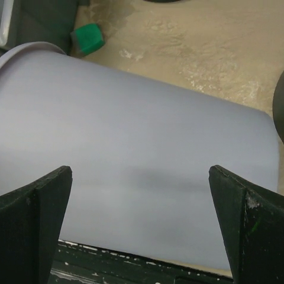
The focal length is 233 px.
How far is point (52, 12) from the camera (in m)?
0.35
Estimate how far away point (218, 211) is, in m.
0.13
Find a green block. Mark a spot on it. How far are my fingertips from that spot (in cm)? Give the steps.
Where the fingertips would meet: pixel (139, 169), depth: about 15.0 cm
Green block: pixel (87, 37), depth: about 40.7 cm
Forward = object depth - fingertip depth = 40.7 - 15.0 = 25.7 cm
Right of the fingertips: about -9.4 cm
Down from the fingertips: about -20.5 cm
Straight-line distance = sqrt(forward^2 + right^2 + down^2) = sqrt(25.7^2 + (-9.4)^2 + (-20.5)^2) = 34.2 cm
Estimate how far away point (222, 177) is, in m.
0.13
